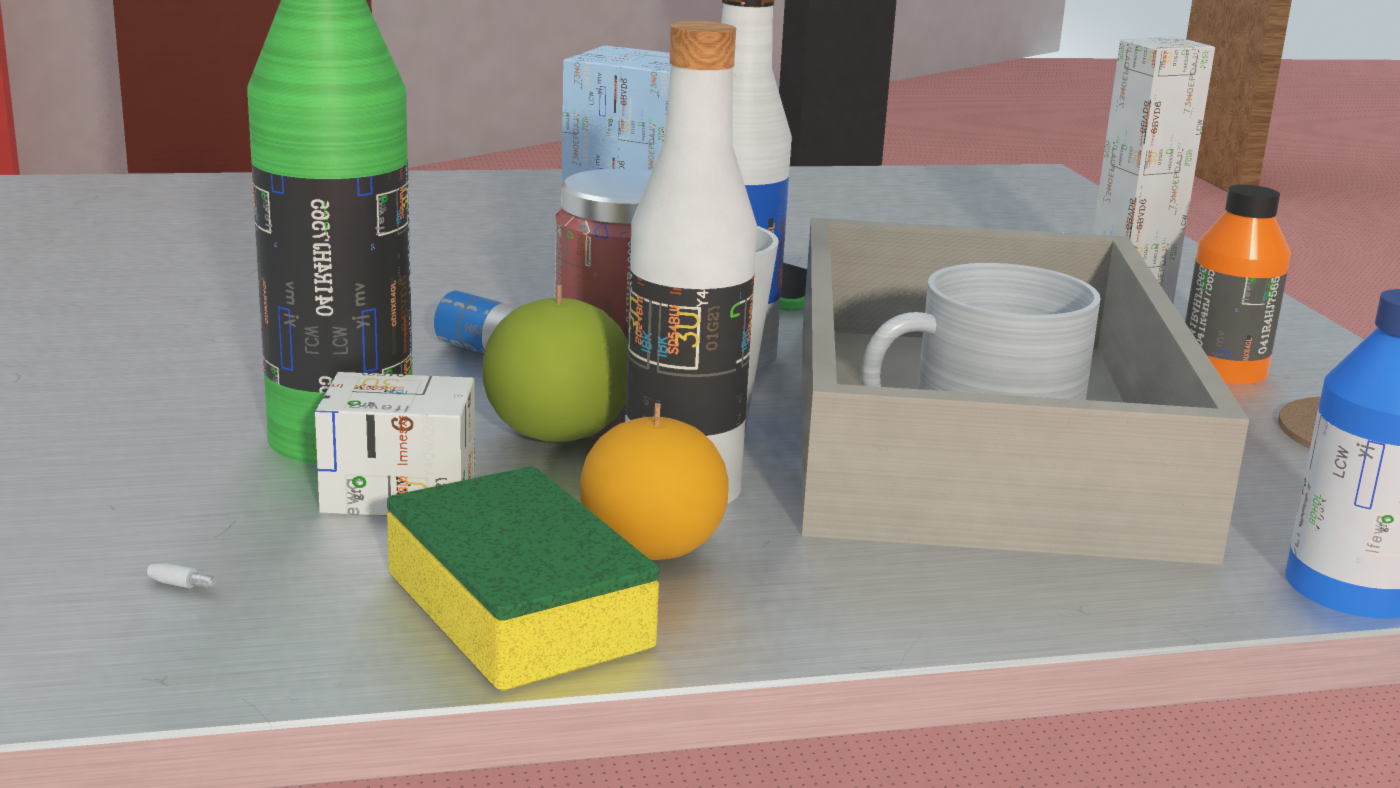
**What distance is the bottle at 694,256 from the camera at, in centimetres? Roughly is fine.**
75

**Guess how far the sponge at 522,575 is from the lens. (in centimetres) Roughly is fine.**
65

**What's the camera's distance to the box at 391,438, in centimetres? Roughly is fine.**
76

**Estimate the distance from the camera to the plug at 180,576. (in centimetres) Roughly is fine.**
70

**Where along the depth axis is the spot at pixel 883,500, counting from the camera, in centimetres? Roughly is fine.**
77

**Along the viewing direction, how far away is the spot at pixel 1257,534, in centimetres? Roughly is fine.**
80

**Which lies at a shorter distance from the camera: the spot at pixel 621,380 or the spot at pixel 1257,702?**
spot at pixel 621,380

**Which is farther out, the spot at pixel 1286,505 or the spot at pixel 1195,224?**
spot at pixel 1195,224

